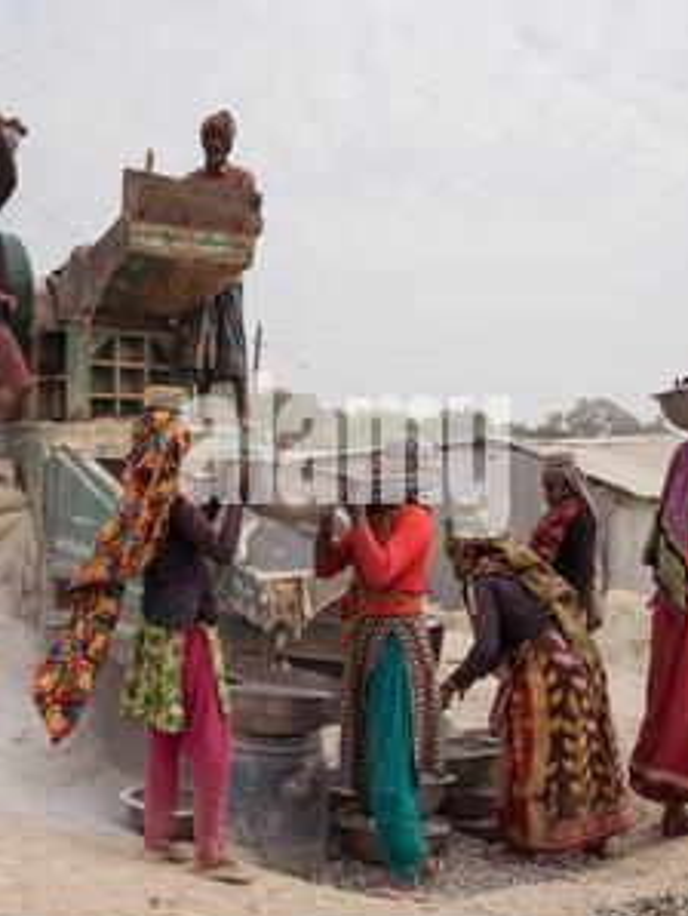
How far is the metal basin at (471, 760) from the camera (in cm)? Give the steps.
Edges: (444, 755), (499, 755)
True size ~ 28.2 cm
Size in pixels = 499 - 444 = 55 px
Focal length ~ 1090 px
Distance from the camera = focal length * true size / size in pixels = 1090 * 28.2 / 55 = 558.9 cm
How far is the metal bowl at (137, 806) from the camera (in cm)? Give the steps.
Edges: (121, 812), (193, 812)
True size ~ 31.9 cm
Size in pixels = 193 - 121 = 72 px
Distance from the camera = focal length * true size / size in pixels = 1090 * 31.9 / 72 = 482.9 cm
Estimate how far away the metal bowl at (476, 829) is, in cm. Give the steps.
Edges: (451, 828), (496, 825)
True size ~ 21.9 cm
Size in pixels = sqrt((496 - 451)**2 + (828 - 825)**2) = 45 px
Distance from the camera = focal length * true size / size in pixels = 1090 * 21.9 / 45 = 530.5 cm
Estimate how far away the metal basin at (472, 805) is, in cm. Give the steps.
Edges: (441, 805), (496, 805)
True size ~ 27.0 cm
Size in pixels = 496 - 441 = 55 px
Distance from the camera = focal length * true size / size in pixels = 1090 * 27.0 / 55 = 535.1 cm
